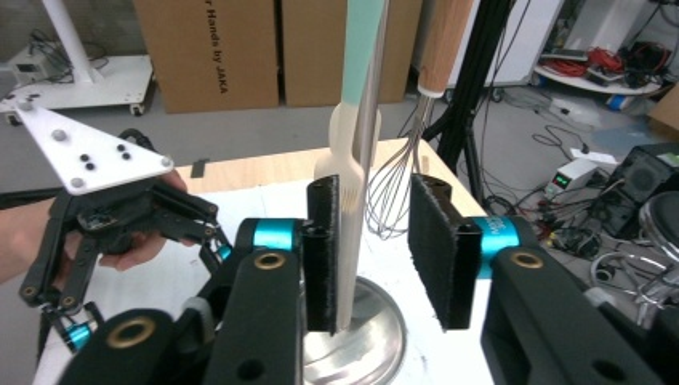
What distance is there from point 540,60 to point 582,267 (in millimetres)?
1980

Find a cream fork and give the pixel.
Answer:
[345, 199]

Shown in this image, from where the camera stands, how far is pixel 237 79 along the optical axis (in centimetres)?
187.6

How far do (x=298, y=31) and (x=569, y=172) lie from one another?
1442mm

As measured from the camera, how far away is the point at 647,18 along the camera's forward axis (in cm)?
274.0

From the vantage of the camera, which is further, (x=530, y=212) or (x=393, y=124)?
(x=393, y=124)

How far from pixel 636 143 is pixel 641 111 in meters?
0.560

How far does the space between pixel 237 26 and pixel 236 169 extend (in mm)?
1369

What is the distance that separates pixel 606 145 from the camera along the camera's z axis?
2.104 meters

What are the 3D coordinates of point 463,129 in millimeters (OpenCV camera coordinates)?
(528, -269, 1468)

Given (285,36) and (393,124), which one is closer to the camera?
(285,36)

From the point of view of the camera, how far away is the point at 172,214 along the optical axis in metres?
0.283

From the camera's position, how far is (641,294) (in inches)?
43.20

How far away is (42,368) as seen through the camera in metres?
0.339

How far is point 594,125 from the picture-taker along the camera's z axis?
228.2 cm

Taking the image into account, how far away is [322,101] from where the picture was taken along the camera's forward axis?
6.751 feet

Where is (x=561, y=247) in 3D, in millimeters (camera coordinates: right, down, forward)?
(916, 226, 1421)

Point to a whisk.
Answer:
[401, 188]

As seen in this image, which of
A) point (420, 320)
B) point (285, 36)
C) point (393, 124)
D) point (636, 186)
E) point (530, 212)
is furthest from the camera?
point (393, 124)
